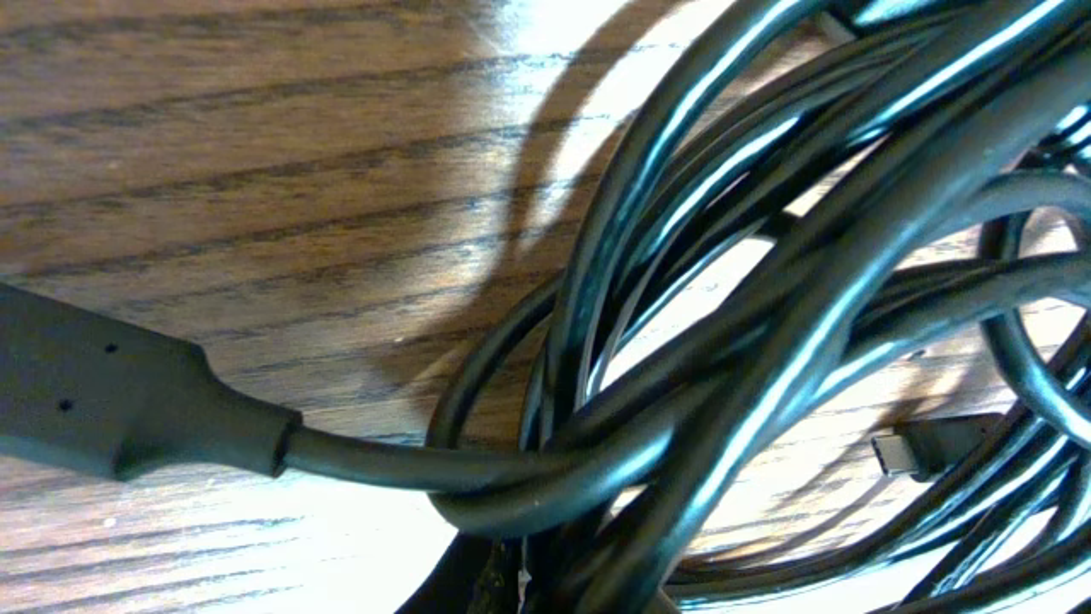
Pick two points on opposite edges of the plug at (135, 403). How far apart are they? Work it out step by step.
Physical size ≈ 1.6 cm
Edges: (113, 476), (157, 333)
Size in the image = √((157 − 113)² + (476 − 333)²) = 150 px
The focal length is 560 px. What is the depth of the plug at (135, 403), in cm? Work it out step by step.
Distance from the camera = focal length × physical size / size in the image = 560 × 1.6 / 150 = 6.0 cm
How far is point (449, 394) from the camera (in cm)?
8.0
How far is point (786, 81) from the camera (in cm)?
6.3
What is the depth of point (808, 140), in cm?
6.0
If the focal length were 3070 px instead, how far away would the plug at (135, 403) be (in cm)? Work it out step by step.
Distance from the camera = focal length × physical size / size in the image = 3070 × 1.6 / 150 = 32.7 cm
